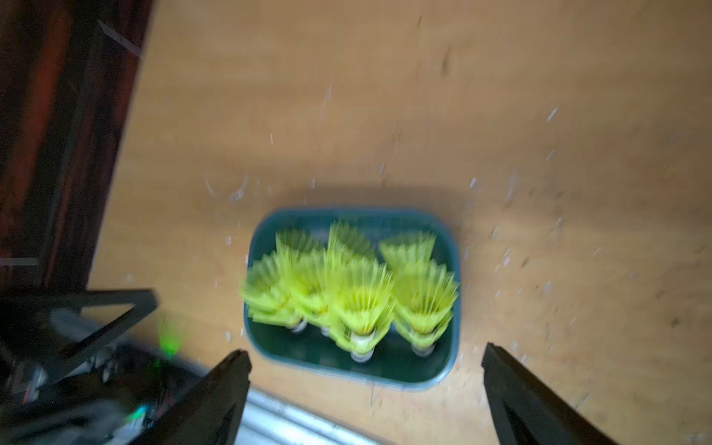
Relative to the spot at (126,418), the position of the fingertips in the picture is higher.
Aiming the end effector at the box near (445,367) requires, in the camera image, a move down.
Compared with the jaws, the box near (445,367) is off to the right.
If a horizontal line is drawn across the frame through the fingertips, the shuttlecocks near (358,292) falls above it.
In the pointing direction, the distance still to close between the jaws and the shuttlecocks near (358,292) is 4.9 in.
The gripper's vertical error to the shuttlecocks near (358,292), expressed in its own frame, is 3.0 in down.
